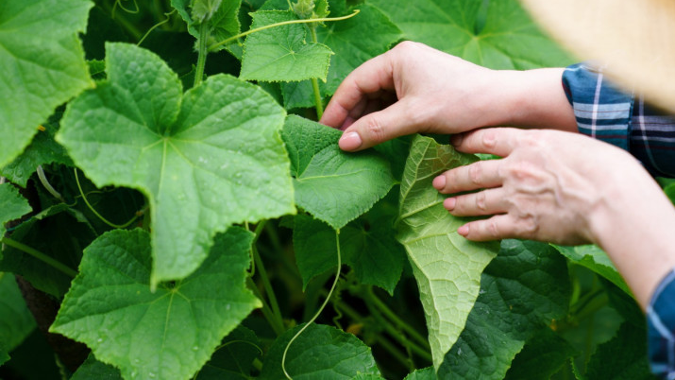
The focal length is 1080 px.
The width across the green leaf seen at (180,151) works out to 6.3 inches.
